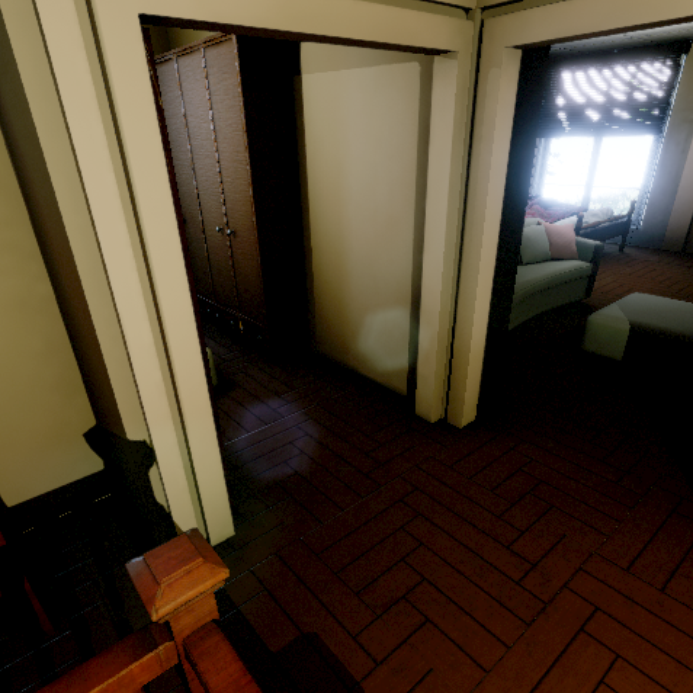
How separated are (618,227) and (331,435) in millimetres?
6407

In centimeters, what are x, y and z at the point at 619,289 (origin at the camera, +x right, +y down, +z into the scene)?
(335, -66, 581)

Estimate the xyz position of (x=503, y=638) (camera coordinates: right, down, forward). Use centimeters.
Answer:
(62, 116, 176)

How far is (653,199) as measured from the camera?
763 centimetres

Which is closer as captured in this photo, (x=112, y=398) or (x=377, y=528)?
(x=112, y=398)

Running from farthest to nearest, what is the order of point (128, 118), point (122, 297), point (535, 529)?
point (535, 529) → point (122, 297) → point (128, 118)

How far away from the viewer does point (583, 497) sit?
248 centimetres

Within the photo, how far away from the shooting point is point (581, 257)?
5.29 meters

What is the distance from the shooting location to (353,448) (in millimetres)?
2937

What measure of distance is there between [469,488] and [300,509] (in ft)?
3.13

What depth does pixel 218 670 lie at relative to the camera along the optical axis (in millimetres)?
787

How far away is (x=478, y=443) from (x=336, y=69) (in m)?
2.60

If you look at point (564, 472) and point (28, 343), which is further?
point (564, 472)

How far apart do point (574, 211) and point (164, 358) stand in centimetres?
729

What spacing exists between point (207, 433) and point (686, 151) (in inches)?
326

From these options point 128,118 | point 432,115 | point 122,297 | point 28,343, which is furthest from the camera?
point 432,115

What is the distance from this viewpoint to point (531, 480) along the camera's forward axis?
8.59ft

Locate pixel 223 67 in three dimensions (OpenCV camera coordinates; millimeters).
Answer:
(-870, -1941, 3431)

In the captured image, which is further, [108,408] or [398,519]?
[398,519]

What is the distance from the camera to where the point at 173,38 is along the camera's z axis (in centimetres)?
470

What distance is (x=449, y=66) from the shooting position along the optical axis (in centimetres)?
240

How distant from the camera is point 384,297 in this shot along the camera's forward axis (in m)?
3.41

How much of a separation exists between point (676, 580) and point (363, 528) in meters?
1.40
